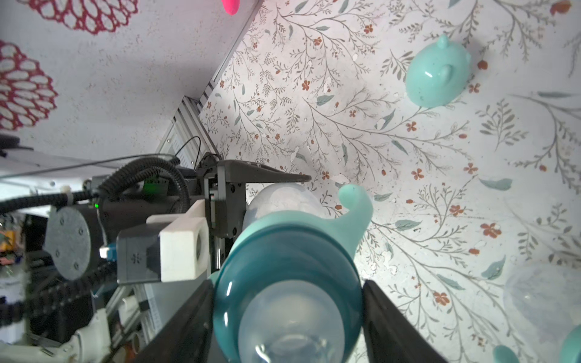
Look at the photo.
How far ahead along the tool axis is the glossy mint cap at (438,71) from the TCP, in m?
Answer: 0.19 metres
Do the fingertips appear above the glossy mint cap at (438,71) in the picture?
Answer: no
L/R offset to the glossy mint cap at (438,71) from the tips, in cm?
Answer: right 17 centimetres
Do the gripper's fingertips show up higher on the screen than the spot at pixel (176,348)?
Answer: yes
